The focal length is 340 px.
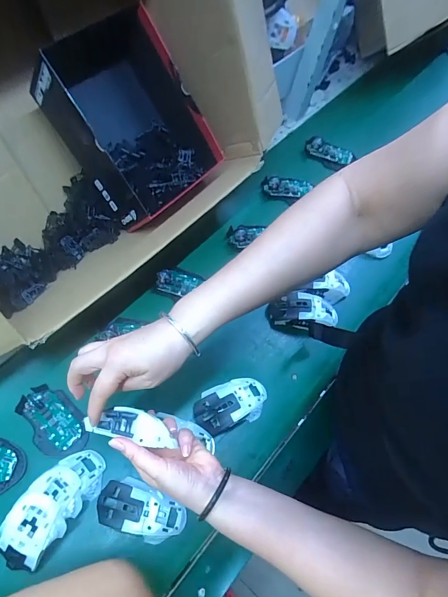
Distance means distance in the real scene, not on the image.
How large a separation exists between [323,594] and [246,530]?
78 millimetres

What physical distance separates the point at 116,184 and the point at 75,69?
0.688 feet

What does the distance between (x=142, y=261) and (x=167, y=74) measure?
29.5 cm

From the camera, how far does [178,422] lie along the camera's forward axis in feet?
1.483

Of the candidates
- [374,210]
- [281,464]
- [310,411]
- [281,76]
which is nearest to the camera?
[374,210]

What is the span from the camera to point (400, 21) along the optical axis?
0.899m

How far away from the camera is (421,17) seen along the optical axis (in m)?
0.927

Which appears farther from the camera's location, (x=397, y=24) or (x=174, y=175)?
(x=397, y=24)

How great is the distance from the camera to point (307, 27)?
0.831 m

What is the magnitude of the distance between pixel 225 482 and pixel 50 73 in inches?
21.56

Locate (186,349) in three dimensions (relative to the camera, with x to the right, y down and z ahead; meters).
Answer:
(-0.039, 0.054, 0.327)

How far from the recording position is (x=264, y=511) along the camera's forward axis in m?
0.303

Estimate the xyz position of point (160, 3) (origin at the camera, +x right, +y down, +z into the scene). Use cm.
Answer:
(-13.9, -56.6, 76.9)

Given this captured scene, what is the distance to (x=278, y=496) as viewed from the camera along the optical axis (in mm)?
326

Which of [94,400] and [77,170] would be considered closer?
[94,400]

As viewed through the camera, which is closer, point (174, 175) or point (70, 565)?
point (70, 565)

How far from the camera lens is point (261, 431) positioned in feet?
1.618

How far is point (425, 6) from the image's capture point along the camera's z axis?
925 millimetres

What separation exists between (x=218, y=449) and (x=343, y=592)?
234mm

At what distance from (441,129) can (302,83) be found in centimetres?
65.1

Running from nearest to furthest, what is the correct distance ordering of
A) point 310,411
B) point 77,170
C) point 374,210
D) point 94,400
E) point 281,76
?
point 94,400 → point 374,210 → point 310,411 → point 77,170 → point 281,76

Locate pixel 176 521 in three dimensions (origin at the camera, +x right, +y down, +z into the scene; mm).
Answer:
(-63, 295, 391)

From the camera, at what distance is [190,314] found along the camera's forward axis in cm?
33.4
